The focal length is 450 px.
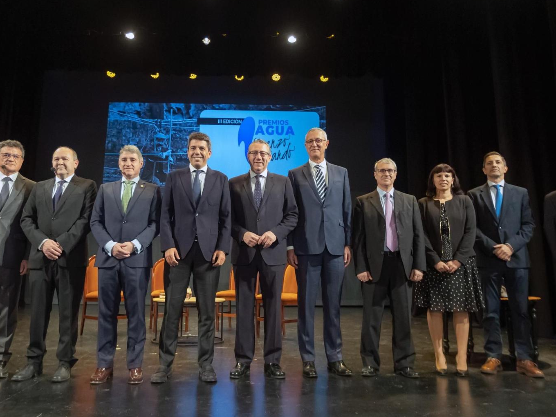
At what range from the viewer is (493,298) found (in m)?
3.76

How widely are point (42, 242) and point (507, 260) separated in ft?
11.4

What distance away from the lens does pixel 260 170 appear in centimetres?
334

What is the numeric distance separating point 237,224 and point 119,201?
34.2 inches

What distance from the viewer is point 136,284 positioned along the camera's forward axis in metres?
3.06

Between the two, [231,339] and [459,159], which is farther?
[459,159]

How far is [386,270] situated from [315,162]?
0.97 m

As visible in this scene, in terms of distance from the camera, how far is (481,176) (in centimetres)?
626

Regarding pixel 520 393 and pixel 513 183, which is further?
pixel 513 183

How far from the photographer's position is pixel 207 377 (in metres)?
3.10

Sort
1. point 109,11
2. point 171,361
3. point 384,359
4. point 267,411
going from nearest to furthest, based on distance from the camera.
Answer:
point 267,411
point 171,361
point 384,359
point 109,11

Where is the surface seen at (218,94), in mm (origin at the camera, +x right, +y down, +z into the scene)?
(-1106, -2094, 8055)

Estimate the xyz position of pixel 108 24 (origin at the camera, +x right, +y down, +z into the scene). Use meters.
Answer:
(-2.56, -2.78, 6.45)

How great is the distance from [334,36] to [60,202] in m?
5.36

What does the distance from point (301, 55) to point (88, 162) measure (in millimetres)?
4163

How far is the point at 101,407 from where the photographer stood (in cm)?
252

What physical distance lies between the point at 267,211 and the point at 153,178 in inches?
191

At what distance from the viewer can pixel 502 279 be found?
12.4 feet

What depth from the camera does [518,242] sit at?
3.70 metres

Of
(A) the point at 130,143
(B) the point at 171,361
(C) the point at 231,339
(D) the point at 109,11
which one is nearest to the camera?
(B) the point at 171,361

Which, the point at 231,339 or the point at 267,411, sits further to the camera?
the point at 231,339

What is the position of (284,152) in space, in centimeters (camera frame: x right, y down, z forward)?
(10, -97, 772)

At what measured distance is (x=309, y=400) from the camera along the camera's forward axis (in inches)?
110
